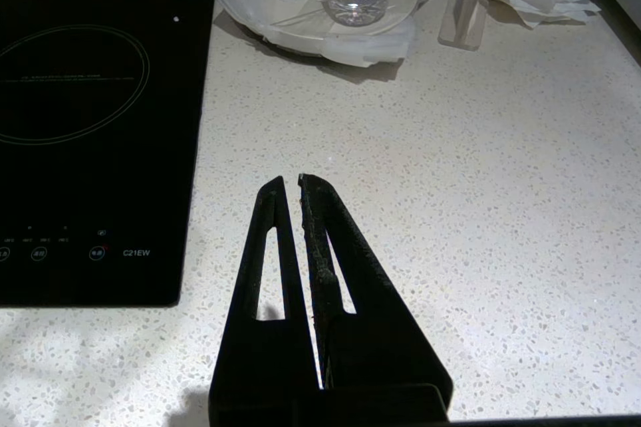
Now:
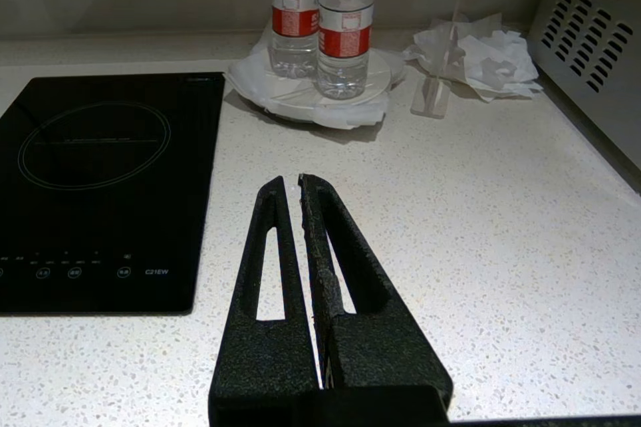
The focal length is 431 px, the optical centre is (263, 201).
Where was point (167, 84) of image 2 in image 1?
[145, 2]
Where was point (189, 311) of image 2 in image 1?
[175, 303]
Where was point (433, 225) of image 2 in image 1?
[463, 191]
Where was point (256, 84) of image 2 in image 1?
[252, 5]
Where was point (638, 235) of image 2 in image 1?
out of view
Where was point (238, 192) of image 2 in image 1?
[232, 147]
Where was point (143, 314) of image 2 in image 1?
[122, 306]
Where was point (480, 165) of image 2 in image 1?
[520, 114]
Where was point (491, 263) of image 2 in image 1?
[529, 242]
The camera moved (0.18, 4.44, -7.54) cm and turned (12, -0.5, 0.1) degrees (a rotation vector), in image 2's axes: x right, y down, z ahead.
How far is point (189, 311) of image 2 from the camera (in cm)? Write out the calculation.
Same point in image 1: (175, 303)
Lens distortion: small
With the camera's turn undone = (175, 303) rotated by (-12, 0.5, -0.1) degrees = (173, 405)
Shift in y = 405 - 311 = 94 px
Pixels from centre = 405 - 201 = 204 px
Depth = (focal length · move down - pixels from centre · move ahead) / shift = (431 · 4.44 - 204 · (-7.54)) / 94 = (1913.64 - (-1538.16)) / 94 = 3451.8 / 94 = 36.7 cm
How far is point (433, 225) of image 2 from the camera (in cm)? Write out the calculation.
Same point in image 1: (463, 191)
Lens distortion: small
With the camera's turn undone = (463, 191) rotated by (-12, 0.5, -0.1) degrees = (471, 282)
Shift in y = 282 - 225 = 57 px
Pixels from centre = 282 - 201 = 81 px
Depth = (focal length · move down - pixels from centre · move ahead) / shift = (431 · 4.44 - 81 · (-7.54)) / 57 = (1913.64 - (-610.74)) / 57 = 2524.38 / 57 = 44.3 cm
